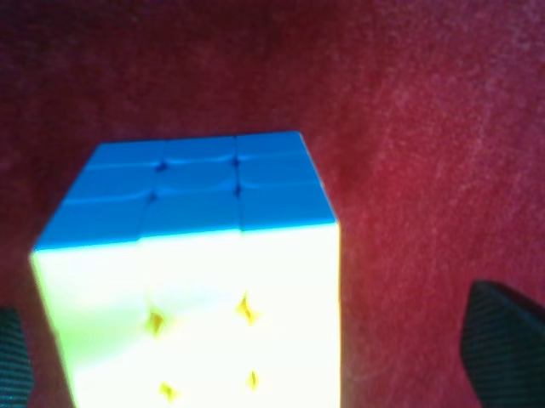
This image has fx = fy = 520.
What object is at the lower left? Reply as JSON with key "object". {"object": "puzzle cube"}
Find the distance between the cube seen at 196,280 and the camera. Close to 4.0 inches.
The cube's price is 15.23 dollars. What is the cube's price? The cube's price is 15.23 dollars.
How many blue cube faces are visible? There is one blue face visible.
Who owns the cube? I can't tell who owns the cube from the photo.
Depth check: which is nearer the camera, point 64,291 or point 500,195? Point 64,291 is nearer the lens.
